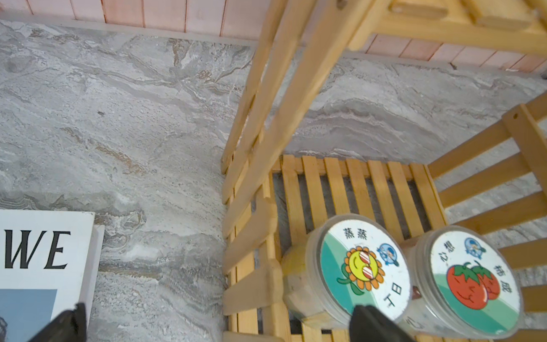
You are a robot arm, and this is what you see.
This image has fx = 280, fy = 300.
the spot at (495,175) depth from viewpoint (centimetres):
35.7
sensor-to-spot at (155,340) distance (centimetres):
26.3
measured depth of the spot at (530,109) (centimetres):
32.8
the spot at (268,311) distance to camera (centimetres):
17.5
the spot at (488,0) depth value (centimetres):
10.8
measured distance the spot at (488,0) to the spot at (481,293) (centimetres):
23.1
